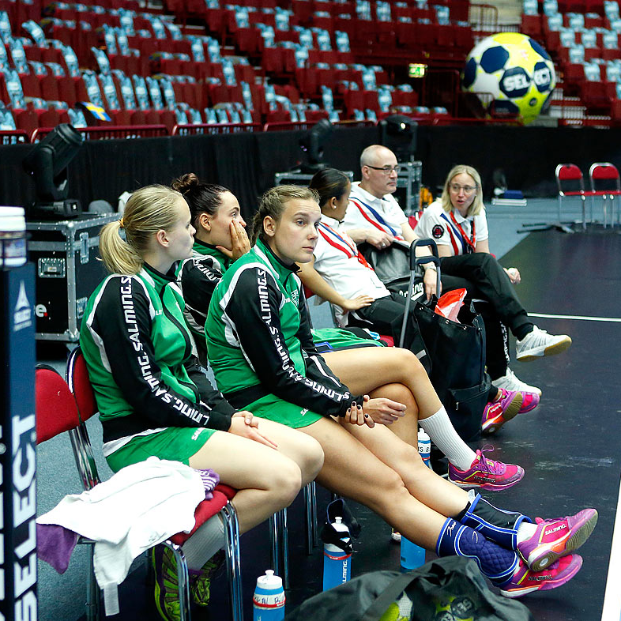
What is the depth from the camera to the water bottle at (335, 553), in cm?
331.4
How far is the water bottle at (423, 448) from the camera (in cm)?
456.2
